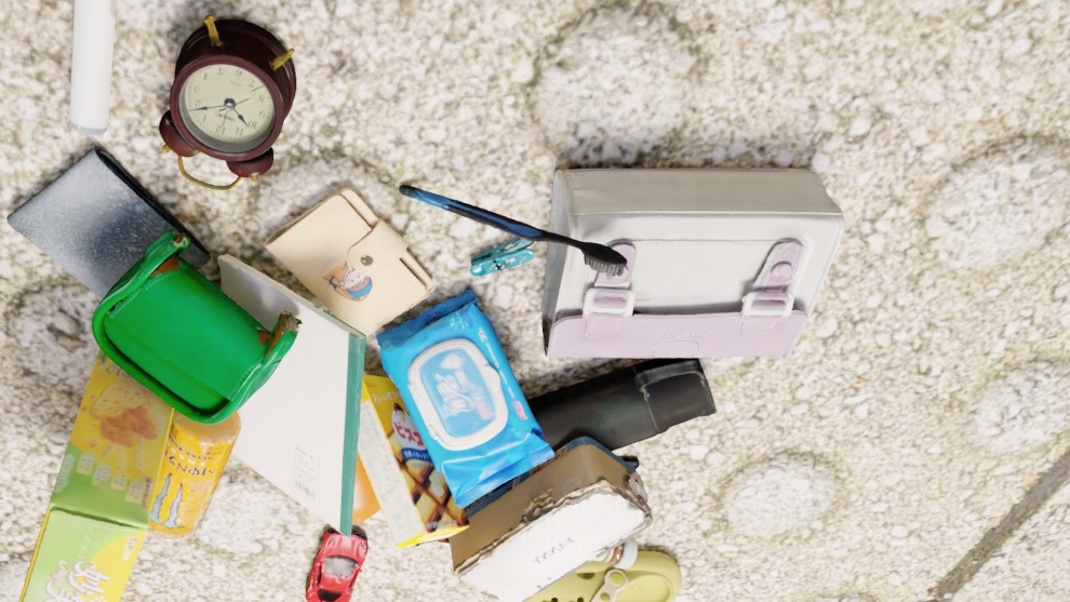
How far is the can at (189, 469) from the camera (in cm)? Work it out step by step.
Edges: (206, 424), (175, 538)
Real size: about 10.4 cm
Size in the image = sqrt((206 - 175)^2 + (538 - 424)^2) = 118 px
Focal length: about 990 px
Depth = focal length * real size / size in the image = 990 * 10.4 / 118 = 87.3 cm
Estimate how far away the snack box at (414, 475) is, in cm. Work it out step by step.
Edges: (364, 376), (445, 538)
Real size: about 14.8 cm
Size in the image = sqrt((445 - 364)^2 + (538 - 376)^2) = 181 px
Depth = focal length * real size / size in the image = 990 * 14.8 / 181 = 81.0 cm
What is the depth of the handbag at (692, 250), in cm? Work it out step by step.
Edges: (545, 263), (832, 261)
Real size: about 21.6 cm
Size in the image = sqrt((832 - 545)^2 + (263 - 261)^2) = 287 px
Depth = focal length * real size / size in the image = 990 * 21.6 / 287 = 74.5 cm
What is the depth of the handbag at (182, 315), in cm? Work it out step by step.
Edges: (121, 278), (265, 383)
Real size: about 13.2 cm
Size in the image = sqrt((265 - 121)^2 + (383 - 278)^2) = 178 px
Depth = focal length * real size / size in the image = 990 * 13.2 / 178 = 73.4 cm
